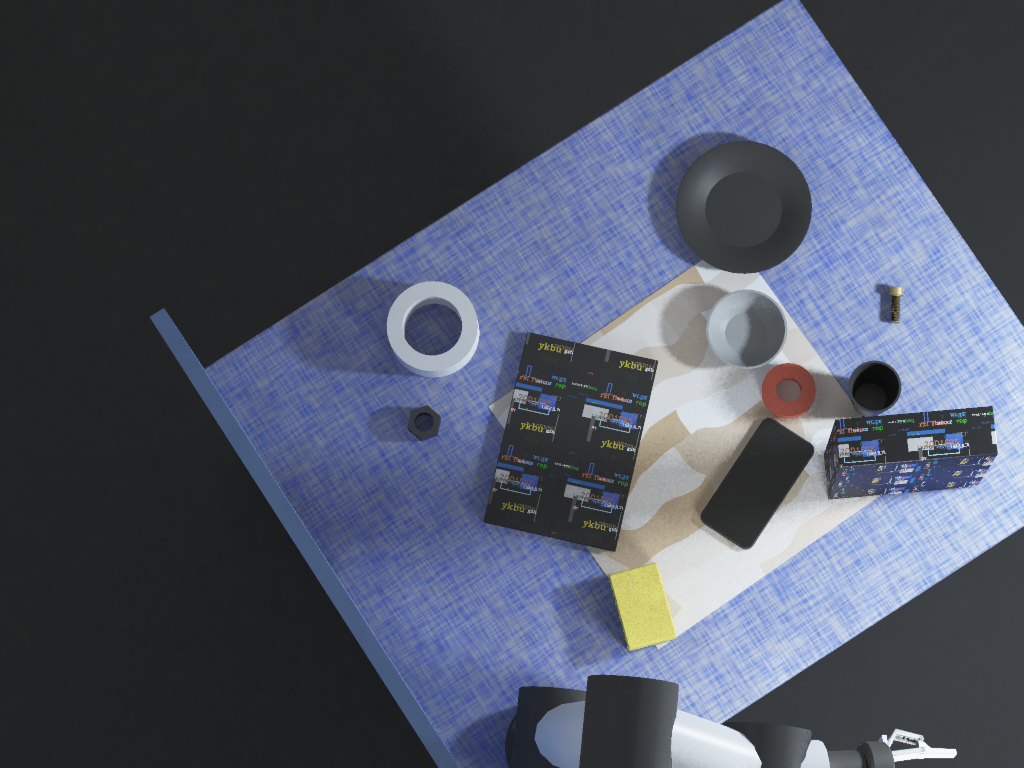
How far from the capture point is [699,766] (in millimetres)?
4317

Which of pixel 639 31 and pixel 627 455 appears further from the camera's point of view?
pixel 639 31

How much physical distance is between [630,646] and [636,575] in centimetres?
8.9

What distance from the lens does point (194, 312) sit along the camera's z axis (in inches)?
218.53

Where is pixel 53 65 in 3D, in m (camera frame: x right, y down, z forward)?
(-0.684, -0.475, 5.621)

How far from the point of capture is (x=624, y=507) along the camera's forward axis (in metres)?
4.75

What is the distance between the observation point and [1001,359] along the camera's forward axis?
4782mm

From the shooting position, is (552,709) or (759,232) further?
(759,232)

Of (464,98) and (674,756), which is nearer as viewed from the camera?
(674,756)

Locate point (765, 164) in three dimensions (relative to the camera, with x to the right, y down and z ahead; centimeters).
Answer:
(32.4, -28.1, 482.3)

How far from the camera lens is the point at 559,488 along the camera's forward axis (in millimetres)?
4762

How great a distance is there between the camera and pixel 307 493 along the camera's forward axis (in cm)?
478.2

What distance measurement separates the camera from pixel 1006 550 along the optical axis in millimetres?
5453

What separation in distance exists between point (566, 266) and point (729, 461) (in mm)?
326

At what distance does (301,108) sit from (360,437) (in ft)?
3.10

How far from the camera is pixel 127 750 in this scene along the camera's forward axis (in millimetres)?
5446

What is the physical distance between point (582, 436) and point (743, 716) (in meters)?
0.81

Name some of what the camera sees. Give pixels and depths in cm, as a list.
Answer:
- bowl [746, 329]: 479.4 cm
- bolt [895, 303]: 478.4 cm
